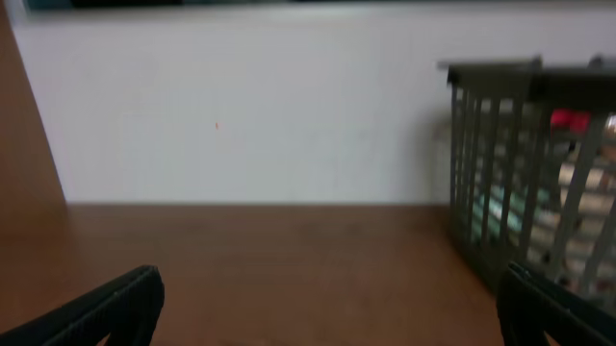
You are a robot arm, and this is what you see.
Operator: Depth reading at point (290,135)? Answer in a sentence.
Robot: The distance from the camera to point (290,135) comes out to 24.0 in.
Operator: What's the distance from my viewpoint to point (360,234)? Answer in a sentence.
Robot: From the viewpoint of this photo, point (360,234) is 21.2 in away.
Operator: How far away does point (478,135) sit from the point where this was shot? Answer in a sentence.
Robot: Relative to the camera, point (478,135) sits at a depth of 14.8 in.
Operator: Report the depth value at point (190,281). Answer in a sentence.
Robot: Point (190,281) is at a depth of 16.9 in.
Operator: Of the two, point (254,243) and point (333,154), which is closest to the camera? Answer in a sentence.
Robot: Looking at point (254,243) and point (333,154), what sits nearer the lens is point (254,243).
